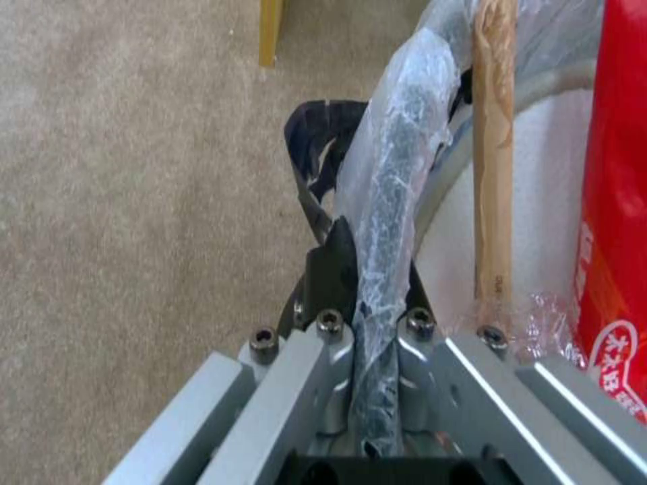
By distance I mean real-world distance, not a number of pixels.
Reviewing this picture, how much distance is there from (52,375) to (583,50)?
51.0 cm

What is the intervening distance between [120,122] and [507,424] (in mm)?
570

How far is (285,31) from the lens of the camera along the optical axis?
622mm

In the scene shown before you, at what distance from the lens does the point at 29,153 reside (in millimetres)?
448

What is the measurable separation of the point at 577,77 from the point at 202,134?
0.48 m

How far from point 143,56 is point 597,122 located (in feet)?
1.99

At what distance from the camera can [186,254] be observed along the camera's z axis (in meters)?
0.44

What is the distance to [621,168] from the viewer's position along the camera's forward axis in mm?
129

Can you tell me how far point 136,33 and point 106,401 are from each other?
0.44m

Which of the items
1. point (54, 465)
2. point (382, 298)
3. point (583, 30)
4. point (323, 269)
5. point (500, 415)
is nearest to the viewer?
point (500, 415)

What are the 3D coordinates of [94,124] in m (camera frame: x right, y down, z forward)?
(-0.337, -0.133, 0.482)

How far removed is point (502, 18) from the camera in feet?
0.33

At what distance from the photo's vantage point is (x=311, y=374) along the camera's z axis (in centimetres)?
7.6

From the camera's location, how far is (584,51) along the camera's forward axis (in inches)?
5.95

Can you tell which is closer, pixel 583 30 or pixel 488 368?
pixel 488 368

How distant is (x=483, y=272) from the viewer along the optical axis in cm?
13.2

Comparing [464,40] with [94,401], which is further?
[94,401]

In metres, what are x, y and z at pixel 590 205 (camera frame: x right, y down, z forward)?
(0.116, -0.013, 0.142)

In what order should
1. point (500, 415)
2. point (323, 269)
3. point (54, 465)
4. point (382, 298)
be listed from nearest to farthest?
1. point (500, 415)
2. point (382, 298)
3. point (323, 269)
4. point (54, 465)

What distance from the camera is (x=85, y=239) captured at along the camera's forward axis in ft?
1.40

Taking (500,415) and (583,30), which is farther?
(583,30)

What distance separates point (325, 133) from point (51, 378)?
405 millimetres

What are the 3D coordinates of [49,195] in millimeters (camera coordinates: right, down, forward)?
(-364, -49, 435)
